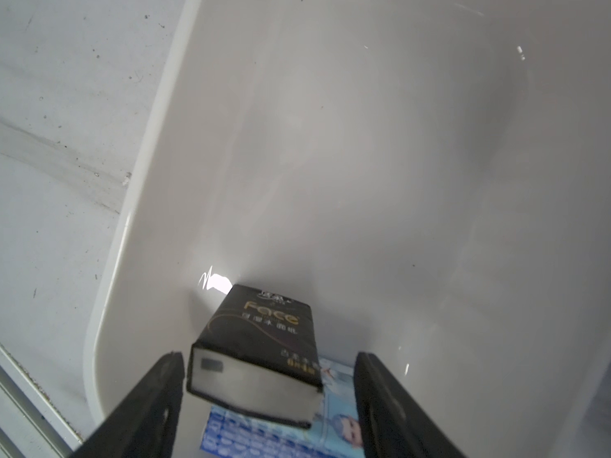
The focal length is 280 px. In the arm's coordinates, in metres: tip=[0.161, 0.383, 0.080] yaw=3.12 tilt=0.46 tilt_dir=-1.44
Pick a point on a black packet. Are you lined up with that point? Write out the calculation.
Black packet: at (260, 336)
Going straight down, the gripper lands at: (271, 369)
Offset right in the picture ≈ -0.005 m
Offset up in the picture ≈ 0.005 m
Picture right, in the arm's axes = (cos(yaw), sin(yaw)) = (cos(3.12), sin(3.12)) = (-1.000, 0.022)
Picture up, in the arm's axes = (-sin(yaw), cos(yaw)) = (-0.022, -1.000)
Move = offset right · picture right + offset up · picture up = -0.005 · (-1.000, 0.022) + 0.005 · (-0.022, -1.000) = (0.005, -0.005) m
Target = tip + move = (0.161, 0.383) + (0.005, -0.005) = (0.166, 0.378) m
Length of the move = √(0.005² + (-0.005)²) = 0.007 m
Lined up (within 0.02 m)? 0.007 < 0.02, so yes
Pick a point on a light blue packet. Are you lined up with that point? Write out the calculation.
Light blue packet: at (269, 434)
Going straight down, the gripper lands at: (271, 369)
Offset right in the picture ≈ -0.001 m
Offset up in the picture ≈ -0.032 m
Picture right, in the arm's axes = (cos(yaw), sin(yaw)) = (cos(3.12), sin(3.12)) = (-1.000, 0.022)
Picture up, in the arm's axes = (-sin(yaw), cos(yaw)) = (-0.022, -1.000)
Move = offset right · picture right + offset up · picture up = -0.001 · (-1.000, 0.022) + (-0.032) · (-0.022, -1.000) = (0.002, 0.032) m
Target = tip + move = (0.161, 0.383) + (0.002, 0.032) = (0.163, 0.415) m
Length of the move = √(0.002² + 0.032²) = 0.032 m
Lined up (within 0.02 m)? 0.032 ≥ 0.02, so no
